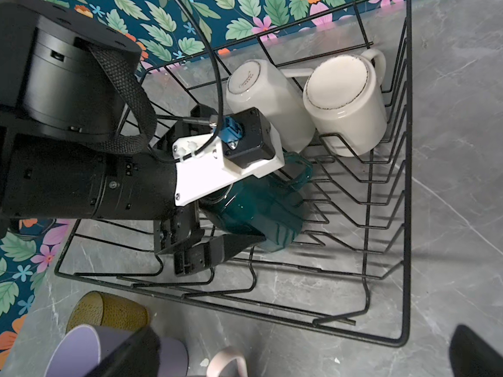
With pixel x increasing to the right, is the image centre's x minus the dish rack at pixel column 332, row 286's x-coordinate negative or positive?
negative
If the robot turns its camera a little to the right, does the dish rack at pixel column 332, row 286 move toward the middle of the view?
yes
